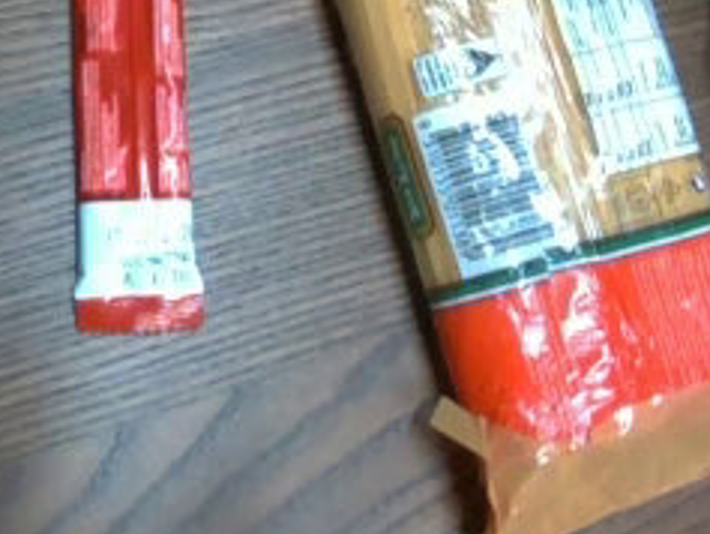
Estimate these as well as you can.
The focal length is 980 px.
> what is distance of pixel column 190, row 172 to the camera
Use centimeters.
The camera is 25.1 centimeters from pixel column 190, row 172.
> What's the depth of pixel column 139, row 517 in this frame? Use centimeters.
It's 24.5 centimeters away.
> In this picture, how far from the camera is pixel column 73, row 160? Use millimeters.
Approximately 249 millimeters.
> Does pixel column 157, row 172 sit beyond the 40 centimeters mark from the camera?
No.
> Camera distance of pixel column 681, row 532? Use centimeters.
Looks like 29.6 centimeters.
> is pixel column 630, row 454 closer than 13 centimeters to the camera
No.
